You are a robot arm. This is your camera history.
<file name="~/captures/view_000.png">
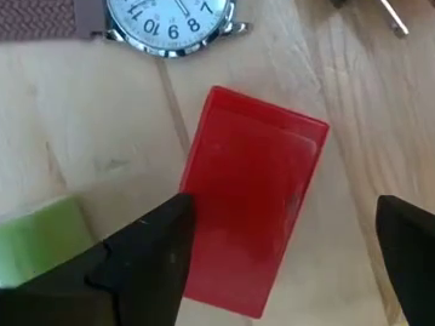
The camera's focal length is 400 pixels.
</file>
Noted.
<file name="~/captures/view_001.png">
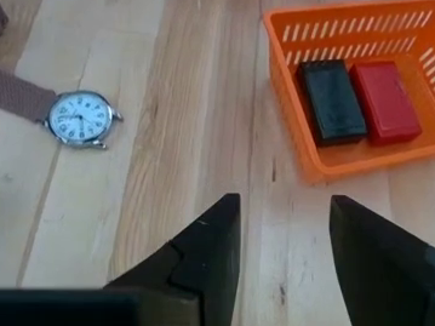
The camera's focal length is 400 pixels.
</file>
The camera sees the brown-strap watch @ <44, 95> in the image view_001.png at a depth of 258 mm.
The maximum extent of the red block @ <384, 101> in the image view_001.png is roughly 62 mm.
